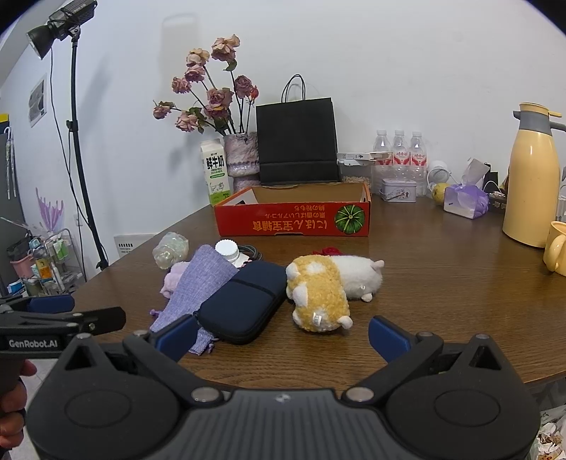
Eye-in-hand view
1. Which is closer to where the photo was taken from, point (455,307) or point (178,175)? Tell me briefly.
Closer: point (455,307)
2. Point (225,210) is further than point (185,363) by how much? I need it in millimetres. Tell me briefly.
Estimated 307 millimeters.
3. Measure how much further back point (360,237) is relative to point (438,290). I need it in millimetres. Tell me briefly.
189 millimeters, approximately.
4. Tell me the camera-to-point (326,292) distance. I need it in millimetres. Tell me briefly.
Close to 254 millimeters.
